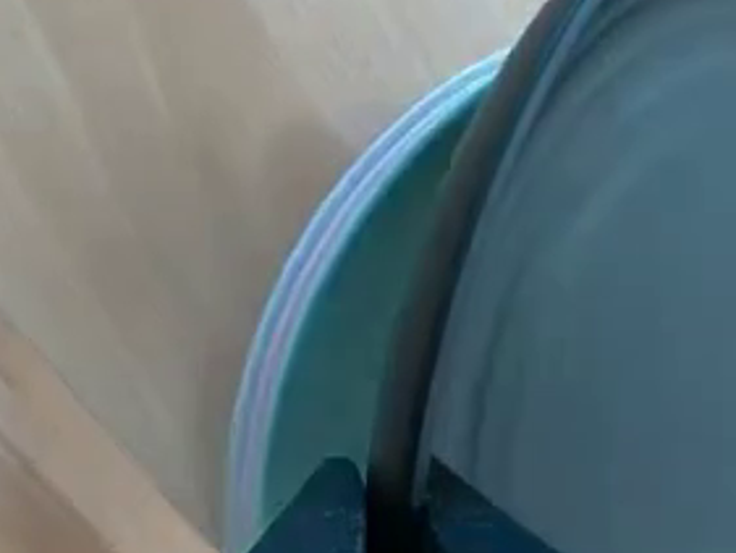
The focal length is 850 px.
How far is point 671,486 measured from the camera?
153 millimetres

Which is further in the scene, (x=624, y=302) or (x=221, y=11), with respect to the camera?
(x=221, y=11)

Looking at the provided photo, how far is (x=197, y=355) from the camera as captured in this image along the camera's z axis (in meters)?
0.186

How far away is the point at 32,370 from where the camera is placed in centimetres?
31.3

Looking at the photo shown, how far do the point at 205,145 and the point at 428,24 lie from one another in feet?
0.194

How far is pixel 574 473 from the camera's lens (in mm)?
140

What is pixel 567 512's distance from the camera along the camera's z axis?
0.459ft

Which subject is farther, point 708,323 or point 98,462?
point 98,462

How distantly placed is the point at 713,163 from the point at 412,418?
0.080 m

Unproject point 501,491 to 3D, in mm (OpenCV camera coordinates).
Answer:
(20, 33, 130)

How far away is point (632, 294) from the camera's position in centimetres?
14.2

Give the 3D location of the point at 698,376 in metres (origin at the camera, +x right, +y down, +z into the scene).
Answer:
(0.057, 0.018, 0.153)

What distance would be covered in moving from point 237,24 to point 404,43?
0.039 metres

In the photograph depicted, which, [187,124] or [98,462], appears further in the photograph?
[98,462]

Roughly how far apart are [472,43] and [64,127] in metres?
0.096

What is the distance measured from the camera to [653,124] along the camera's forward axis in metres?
0.135

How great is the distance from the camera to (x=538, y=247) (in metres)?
0.129

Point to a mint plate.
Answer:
[323, 402]
